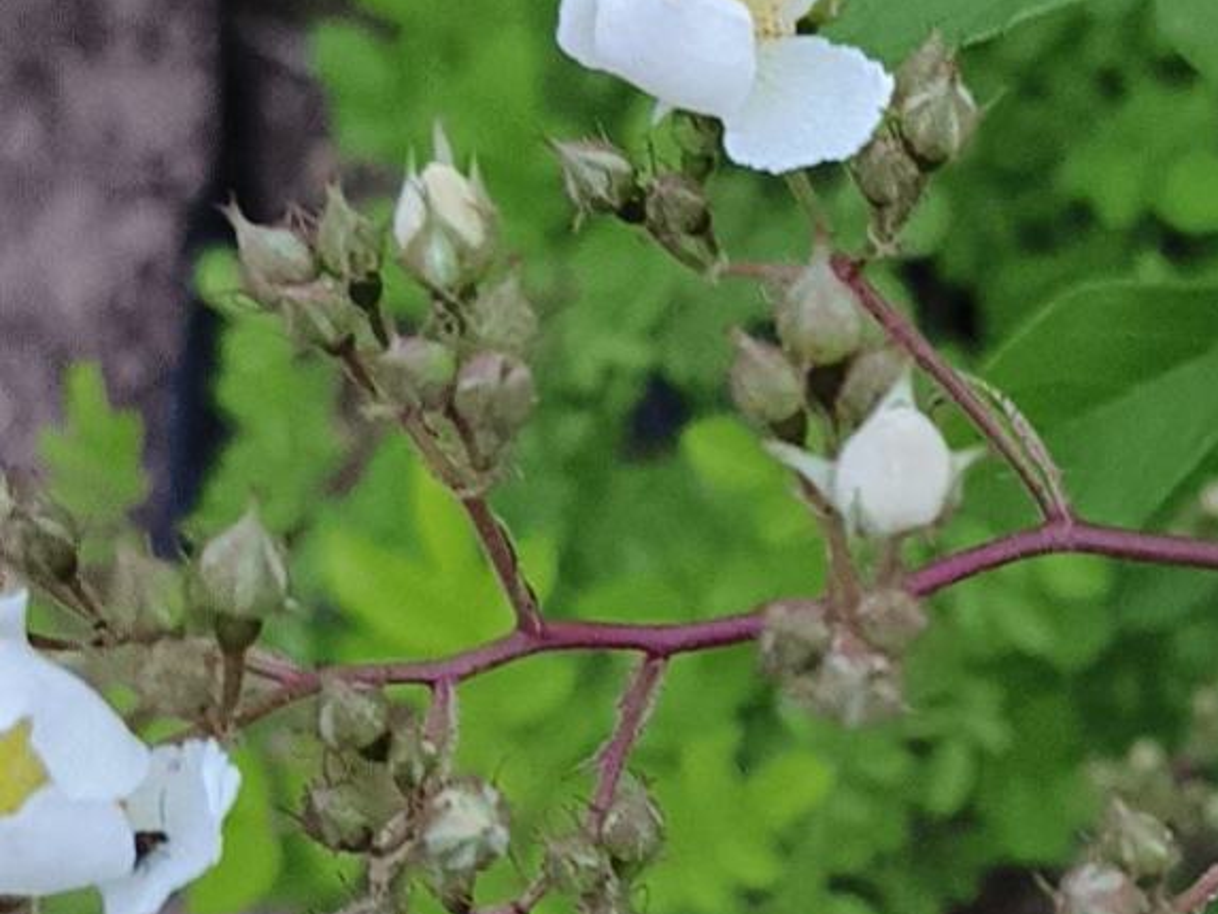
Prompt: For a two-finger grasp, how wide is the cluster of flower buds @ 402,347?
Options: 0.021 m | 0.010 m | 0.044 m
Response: 0.021 m

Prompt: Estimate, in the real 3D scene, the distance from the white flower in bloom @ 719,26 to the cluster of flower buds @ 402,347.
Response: 0.027 m

